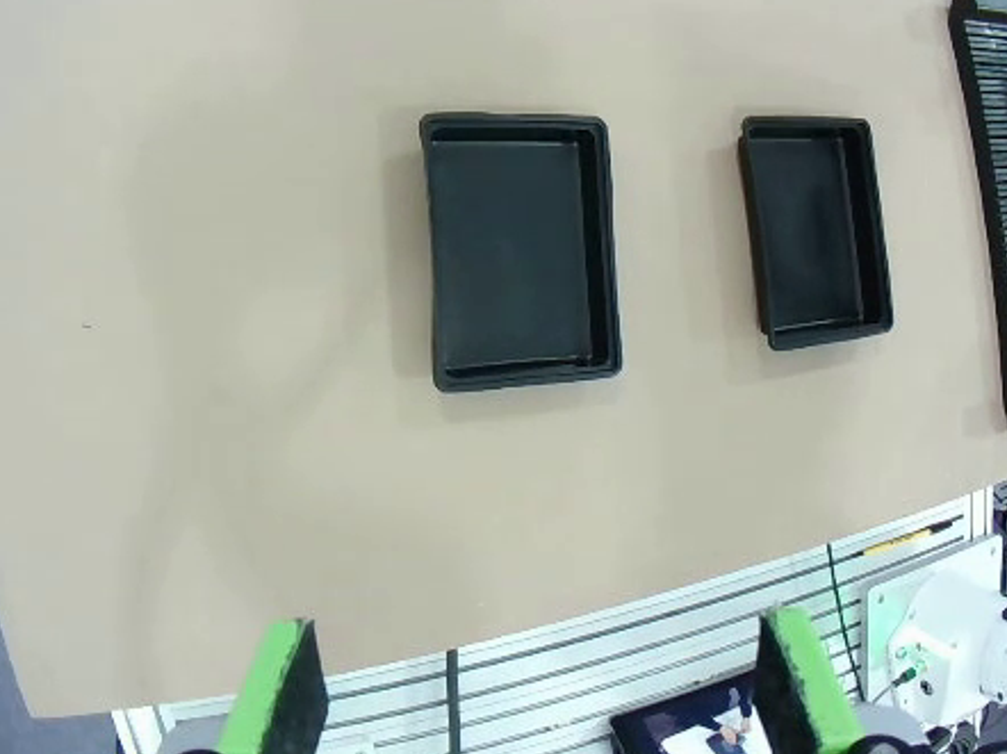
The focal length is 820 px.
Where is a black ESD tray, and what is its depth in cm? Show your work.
Position in the image: (520, 192)
Opposite edges: (515, 117), (528, 383)
Size in pixels = √((528 − 515)² + (383 − 117)²) = 266 px
Real size ≈ 19.0 cm
Depth = focal length × real size ÷ size in pixels = 820 × 19.0 ÷ 266 = 58.6 cm
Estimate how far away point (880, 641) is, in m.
0.896
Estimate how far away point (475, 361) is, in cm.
58.4
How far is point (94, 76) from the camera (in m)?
0.479
